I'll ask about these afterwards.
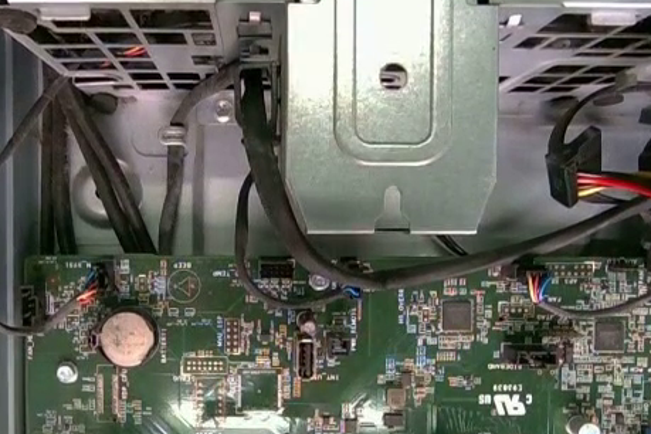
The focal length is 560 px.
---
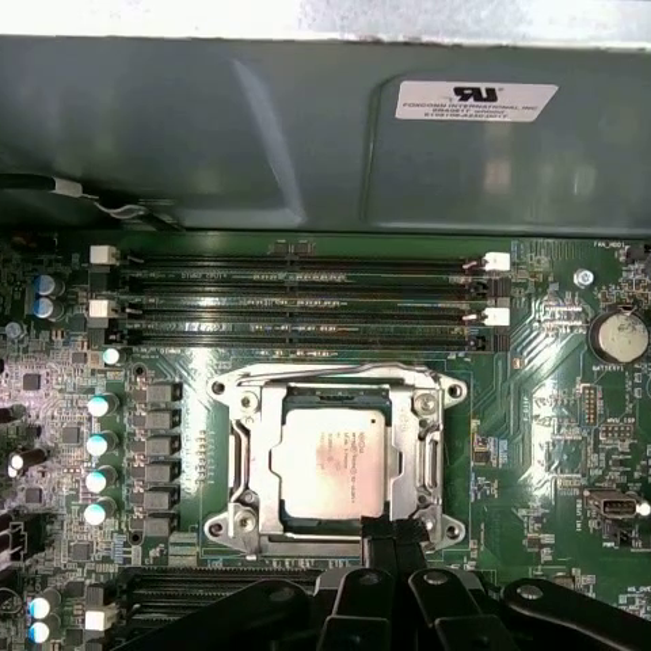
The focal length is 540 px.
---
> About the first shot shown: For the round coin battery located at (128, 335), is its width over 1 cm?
Yes.
